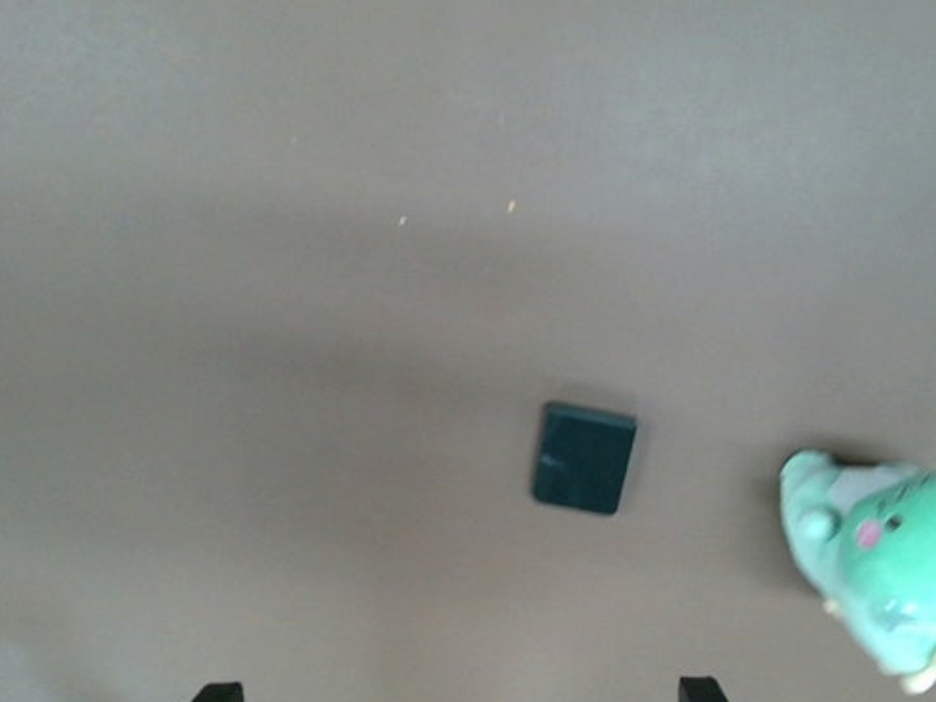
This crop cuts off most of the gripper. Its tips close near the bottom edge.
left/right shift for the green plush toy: Right 24.3 cm.
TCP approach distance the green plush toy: 24.6 cm.
